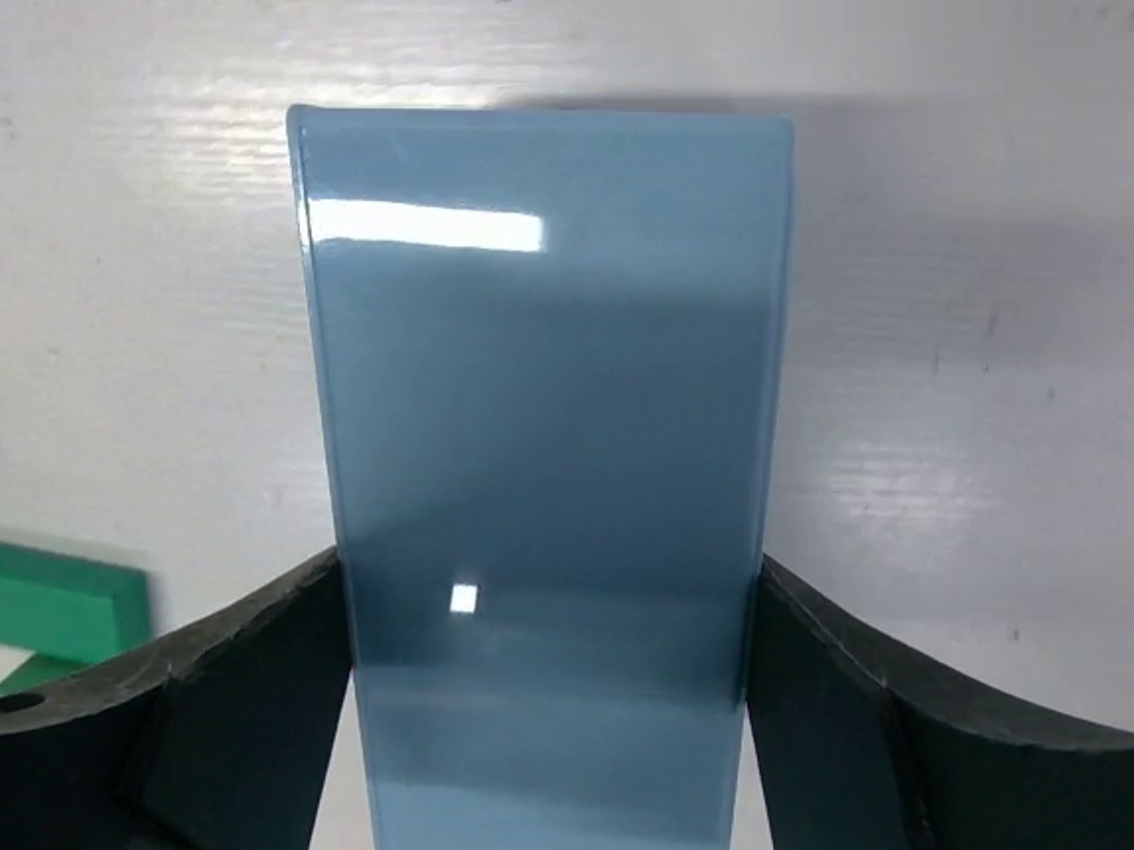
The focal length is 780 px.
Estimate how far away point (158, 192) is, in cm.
18.8
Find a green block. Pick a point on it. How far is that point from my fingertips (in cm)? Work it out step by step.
Where the fingertips would meet: pixel (547, 567), depth ≈ 14.9 cm
Green block: pixel (44, 602), depth ≈ 22.7 cm
Forward = object depth − fingertip depth = 22.7 − 14.9 = 7.8 cm
Right of the fingertips ≈ -15.2 cm
Down from the fingertips ≈ 2.1 cm
Total distance = √(forward² + right² + down²) = √(7.8² + (-15.2)² + 2.1²) = 17.2 cm
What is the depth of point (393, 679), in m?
0.141
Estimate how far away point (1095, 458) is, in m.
0.194
